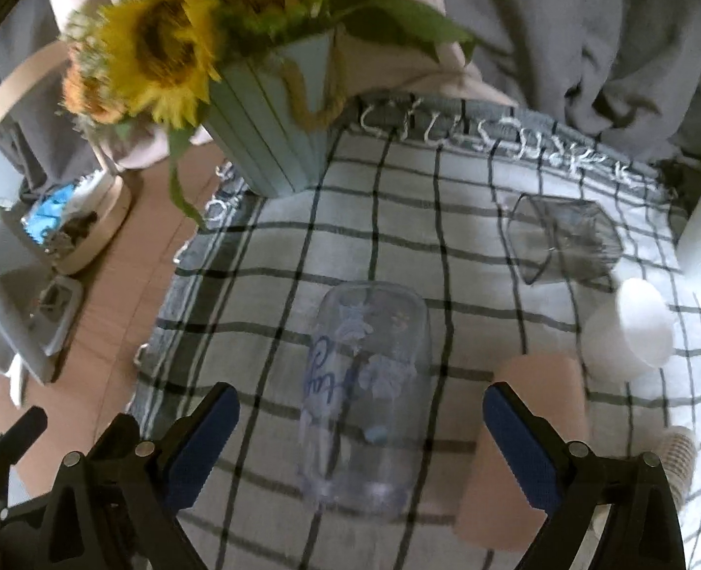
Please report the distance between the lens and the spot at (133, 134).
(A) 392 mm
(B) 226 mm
A

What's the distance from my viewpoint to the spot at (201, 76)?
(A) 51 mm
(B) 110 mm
B

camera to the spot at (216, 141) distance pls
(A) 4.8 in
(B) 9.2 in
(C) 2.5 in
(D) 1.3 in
B

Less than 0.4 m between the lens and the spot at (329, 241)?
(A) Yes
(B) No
A

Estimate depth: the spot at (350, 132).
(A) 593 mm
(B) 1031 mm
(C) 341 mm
C

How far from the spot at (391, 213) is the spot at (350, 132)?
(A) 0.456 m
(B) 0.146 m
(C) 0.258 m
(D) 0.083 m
B

